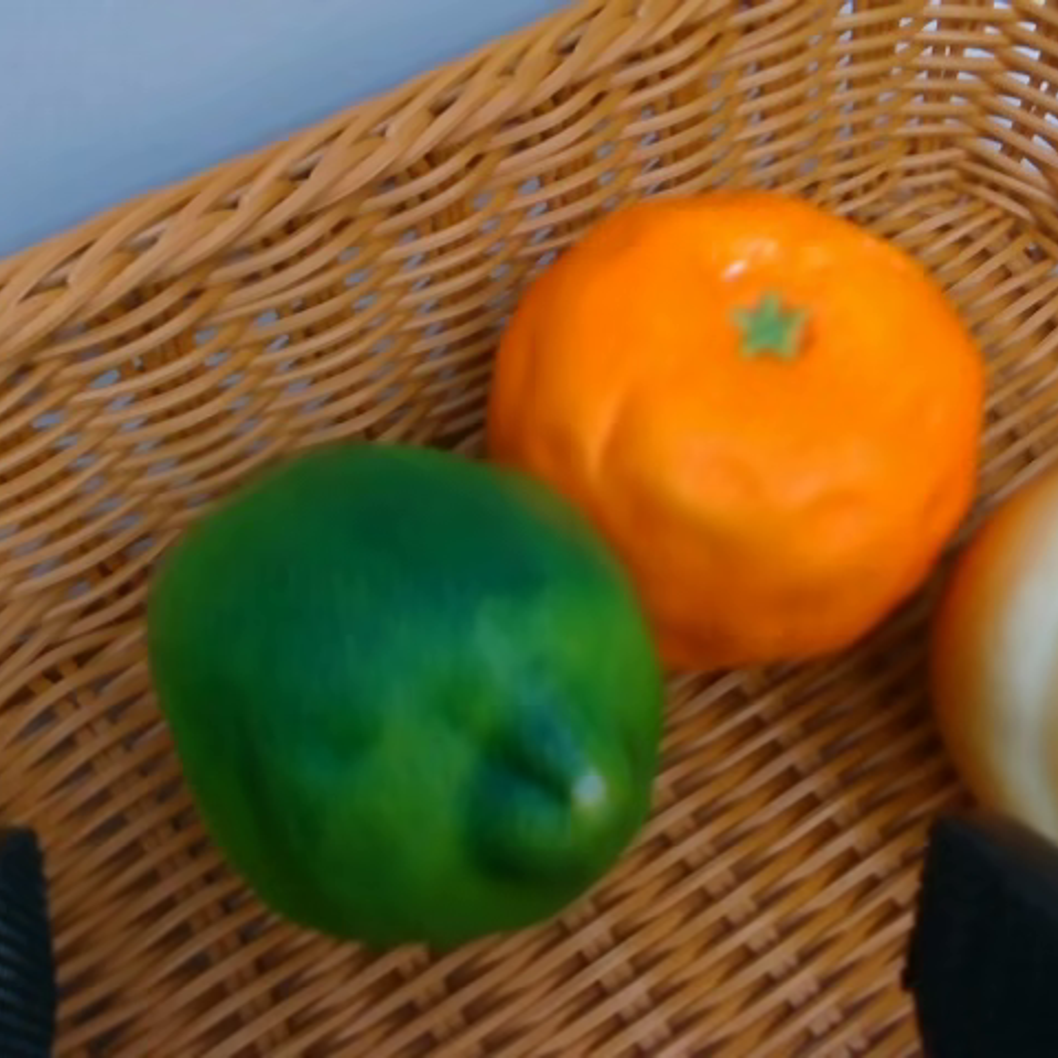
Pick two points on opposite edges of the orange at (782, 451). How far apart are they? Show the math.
Physical span: about 6.8 cm
Endpoints: (593, 226), (905, 597)
Span in the image = sqrt((905 - 593)^2 + (597 - 226)^2) = 485 px
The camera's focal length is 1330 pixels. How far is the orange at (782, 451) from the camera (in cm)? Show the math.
Depth = focal length * physical span / span in the image = 1330 * 6.8 / 485 = 18.6 cm
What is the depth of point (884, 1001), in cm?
20.7
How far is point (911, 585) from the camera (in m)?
0.184
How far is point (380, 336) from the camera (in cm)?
21.6
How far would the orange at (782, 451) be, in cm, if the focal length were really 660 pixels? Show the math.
Depth = focal length * physical span / span in the image = 660 * 6.8 / 485 = 9.3 cm
